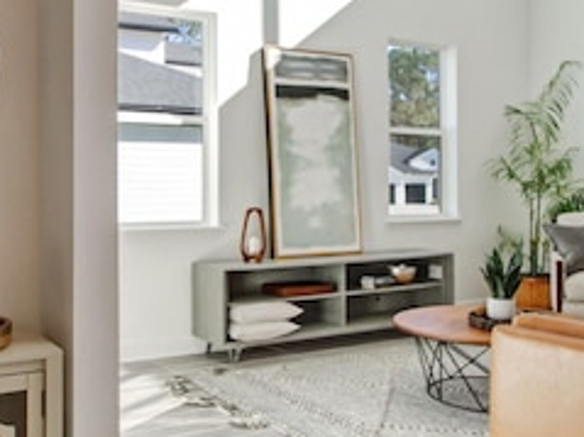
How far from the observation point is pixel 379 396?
4.12 metres

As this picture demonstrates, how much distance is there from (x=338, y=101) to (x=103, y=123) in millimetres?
3867

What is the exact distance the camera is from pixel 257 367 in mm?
4762

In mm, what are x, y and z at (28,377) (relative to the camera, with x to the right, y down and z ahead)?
(-654, 390, 1883)

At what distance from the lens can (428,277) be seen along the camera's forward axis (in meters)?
6.02

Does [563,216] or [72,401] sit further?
[563,216]

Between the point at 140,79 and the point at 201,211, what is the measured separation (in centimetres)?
98

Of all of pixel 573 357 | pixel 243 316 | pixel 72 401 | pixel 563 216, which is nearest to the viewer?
pixel 72 401

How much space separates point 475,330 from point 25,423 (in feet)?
7.92

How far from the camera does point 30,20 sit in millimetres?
2167

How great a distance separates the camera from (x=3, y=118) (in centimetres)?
214

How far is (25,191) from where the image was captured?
2.18 metres

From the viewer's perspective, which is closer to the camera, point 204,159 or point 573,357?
point 573,357

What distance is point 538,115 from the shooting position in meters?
6.82

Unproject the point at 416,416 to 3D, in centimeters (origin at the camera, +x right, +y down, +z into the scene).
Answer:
(60, 96, 379)

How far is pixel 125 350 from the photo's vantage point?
4.87 metres

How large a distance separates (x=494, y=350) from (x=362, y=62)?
356cm

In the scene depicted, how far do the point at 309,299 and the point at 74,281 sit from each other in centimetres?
344

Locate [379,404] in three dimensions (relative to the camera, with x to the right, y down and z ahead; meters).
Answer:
(0.45, 0.95, 3.99)

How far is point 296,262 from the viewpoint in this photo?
17.2 feet

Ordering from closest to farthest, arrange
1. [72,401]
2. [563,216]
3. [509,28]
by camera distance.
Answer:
[72,401]
[563,216]
[509,28]

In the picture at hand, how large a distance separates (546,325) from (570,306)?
2.68 metres

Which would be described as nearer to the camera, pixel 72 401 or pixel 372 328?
pixel 72 401
